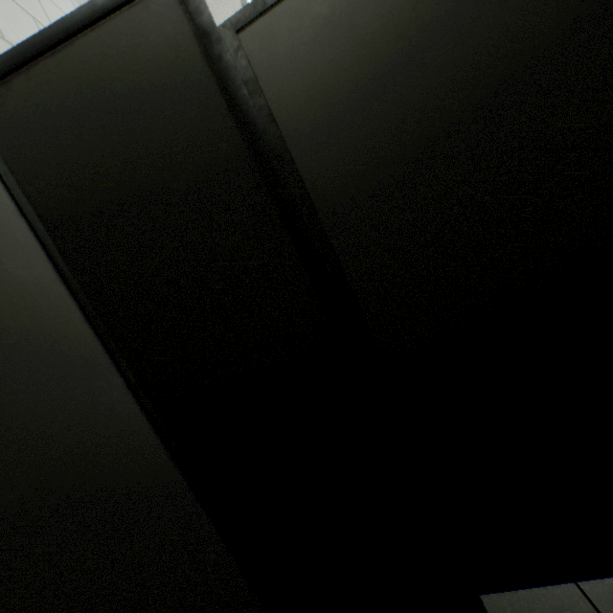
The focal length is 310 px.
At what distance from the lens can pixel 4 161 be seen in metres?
0.62

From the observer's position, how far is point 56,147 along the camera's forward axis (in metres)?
0.61

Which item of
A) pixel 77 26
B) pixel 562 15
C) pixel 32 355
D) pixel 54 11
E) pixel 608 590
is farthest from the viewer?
pixel 54 11

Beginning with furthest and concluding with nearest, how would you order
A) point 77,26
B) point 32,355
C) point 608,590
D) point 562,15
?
point 608,590 > point 562,15 > point 77,26 > point 32,355

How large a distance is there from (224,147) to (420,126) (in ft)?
1.43

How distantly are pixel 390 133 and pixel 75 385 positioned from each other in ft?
2.71

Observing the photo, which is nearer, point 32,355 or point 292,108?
point 32,355

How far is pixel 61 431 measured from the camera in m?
0.49

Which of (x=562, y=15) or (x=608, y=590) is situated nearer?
(x=562, y=15)

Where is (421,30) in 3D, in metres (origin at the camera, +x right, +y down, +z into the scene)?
(0.24, -0.58, 0.64)

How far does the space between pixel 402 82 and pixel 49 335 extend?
871 mm

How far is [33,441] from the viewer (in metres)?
0.45

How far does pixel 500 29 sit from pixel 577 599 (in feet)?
5.41

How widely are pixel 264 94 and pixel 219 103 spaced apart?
0.62 feet

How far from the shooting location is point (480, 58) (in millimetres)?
640

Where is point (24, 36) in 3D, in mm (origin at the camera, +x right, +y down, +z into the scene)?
(-942, -900, 1023)

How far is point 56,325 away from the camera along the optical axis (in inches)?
22.3

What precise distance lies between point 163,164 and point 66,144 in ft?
0.64

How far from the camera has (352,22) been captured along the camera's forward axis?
0.66 meters

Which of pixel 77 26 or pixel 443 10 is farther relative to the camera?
pixel 443 10

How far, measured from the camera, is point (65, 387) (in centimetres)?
53

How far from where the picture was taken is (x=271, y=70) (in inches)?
28.0

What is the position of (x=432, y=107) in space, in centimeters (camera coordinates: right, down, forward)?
(28, -44, 68)
